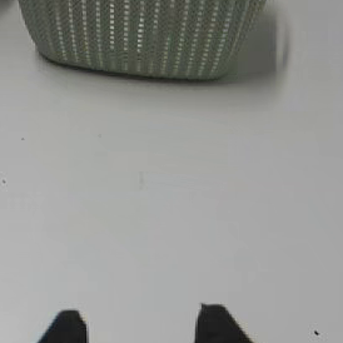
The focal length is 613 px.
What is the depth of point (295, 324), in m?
0.383
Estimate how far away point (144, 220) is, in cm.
42.6
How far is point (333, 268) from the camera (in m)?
0.412
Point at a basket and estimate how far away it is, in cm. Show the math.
Pixel: (142, 8)
Edge pixels: (23, 16), (257, 16)
Size in the image = 257 - 23 = 234 px
True size ≈ 18.5 cm
Distance from the camera = focal length * true size / size in the image = 613 * 18.5 / 234 = 48.5 cm
